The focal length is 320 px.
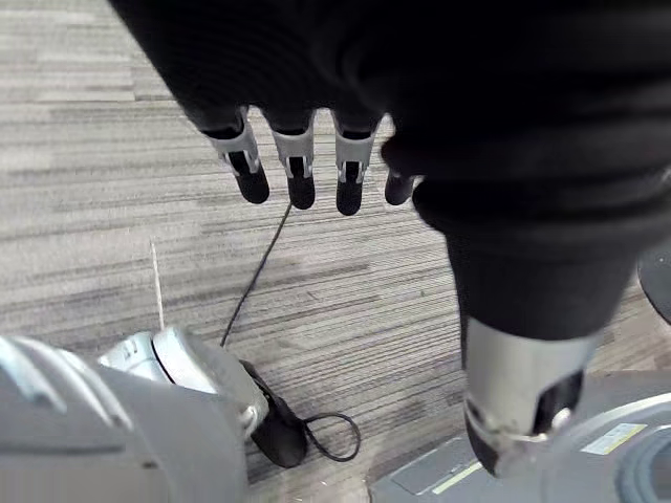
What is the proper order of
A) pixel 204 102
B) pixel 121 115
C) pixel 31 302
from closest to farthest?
pixel 204 102 < pixel 31 302 < pixel 121 115

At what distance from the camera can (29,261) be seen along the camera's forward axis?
0.50 metres

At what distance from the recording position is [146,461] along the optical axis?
11.1 centimetres

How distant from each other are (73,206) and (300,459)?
1.852ft

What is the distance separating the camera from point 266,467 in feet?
1.61

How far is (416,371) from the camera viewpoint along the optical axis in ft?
2.00

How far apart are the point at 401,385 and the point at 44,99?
34.26 inches

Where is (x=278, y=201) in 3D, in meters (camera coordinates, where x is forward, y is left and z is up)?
(0.651, 0.133, 0.124)

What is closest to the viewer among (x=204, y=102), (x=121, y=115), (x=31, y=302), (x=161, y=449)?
(x=204, y=102)

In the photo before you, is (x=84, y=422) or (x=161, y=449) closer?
(x=84, y=422)

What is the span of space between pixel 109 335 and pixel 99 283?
0.290 ft

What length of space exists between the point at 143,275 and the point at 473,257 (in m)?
0.60

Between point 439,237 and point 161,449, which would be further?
point 439,237

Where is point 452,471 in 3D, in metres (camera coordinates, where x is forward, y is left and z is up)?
(0.455, -0.158, -0.302)

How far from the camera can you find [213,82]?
0.238ft

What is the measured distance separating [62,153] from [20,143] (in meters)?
0.07

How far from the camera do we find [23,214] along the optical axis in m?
0.52

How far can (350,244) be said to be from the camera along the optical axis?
2.176 feet

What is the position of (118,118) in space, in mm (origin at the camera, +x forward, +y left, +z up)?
(620, 438, 280)

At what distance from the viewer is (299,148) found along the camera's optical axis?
5.91 inches

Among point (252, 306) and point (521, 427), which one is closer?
point (521, 427)

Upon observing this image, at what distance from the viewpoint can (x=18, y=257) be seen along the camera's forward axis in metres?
0.49

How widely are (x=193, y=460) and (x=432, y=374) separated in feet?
1.81
